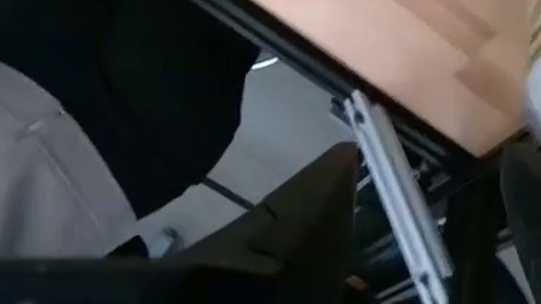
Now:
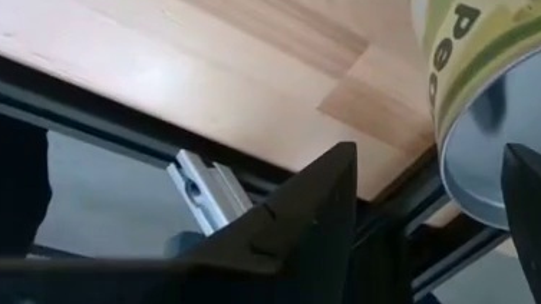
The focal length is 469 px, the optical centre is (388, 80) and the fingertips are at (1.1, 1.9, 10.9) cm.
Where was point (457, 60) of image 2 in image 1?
[539, 39]
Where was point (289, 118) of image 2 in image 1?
[431, 79]
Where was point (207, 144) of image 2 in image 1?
[372, 89]
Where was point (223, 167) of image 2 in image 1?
[381, 107]
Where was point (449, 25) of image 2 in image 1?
out of view
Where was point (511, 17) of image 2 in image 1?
out of view
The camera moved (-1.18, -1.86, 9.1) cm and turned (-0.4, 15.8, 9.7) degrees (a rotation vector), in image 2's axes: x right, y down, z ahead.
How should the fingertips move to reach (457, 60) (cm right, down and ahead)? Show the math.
Same point in image 1: (539, 39)
Lens distortion: small
With the camera's turn undone = (539, 39) rotated by (0.4, -15.8, -9.7) degrees = (397, 25)
Disparity in x = 397 - 457 = -60 px
Pixels from centre = 397 - 388 = 9 px
Depth = (focal length * move right - pixels from centre * move ahead) / disparity = (469 * (-1.18) - 9 * 9.1) / (-60) = (-553.42 - 81.9) / (-60) = -635.32 / (-60) = 10.6 cm
Right of the camera = (x - centre x) * depth / focal length = (457 - 388) * 10.6 / 469 = 1.6 cm
Down from the camera = (y - centre y) * depth / focal length = (60 - 80) * 10.6 / 469 = -0.5 cm
From the fingertips = (right, down, depth) - fingertips = (1.6, -0.5, 10.6) - (1.1, 1.9, 10.9) = (0.5, -2.4, -0.3) cm
Would the fingertips close on that exact spot? no
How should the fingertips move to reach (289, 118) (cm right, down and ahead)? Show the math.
Same point in image 1: (431, 79)
Lens distortion: small
With the camera's turn undone = (431, 79) rotated by (0.4, -15.8, -9.7) degrees = (300, 79)
Disparity in y = 79 - 118 = -39 px
Pixels from centre = 79 - 80 = -1 px
Depth = (focal length * move down - pixels from centre * move ahead) / disparity = (469 * (-1.86) - (-1) * 9.1) / (-39) = (-872.34 - (-9.1)) / (-39) = -863.24 / (-39) = 22.1 cm
Right of the camera = (x - centre x) * depth / focal length = (289 - 388) * 22.1 / 469 = -4.7 cm
Down from the camera = (y - centre y) * depth / focal length = (118 - 80) * 22.1 / 469 = 1.8 cm
From the fingertips = (right, down, depth) - fingertips = (-4.7, 1.8, 22.1) - (1.1, 1.9, 10.9) = (-5.8, -0.1, 11.2) cm
Would the fingertips close on that exact spot? no
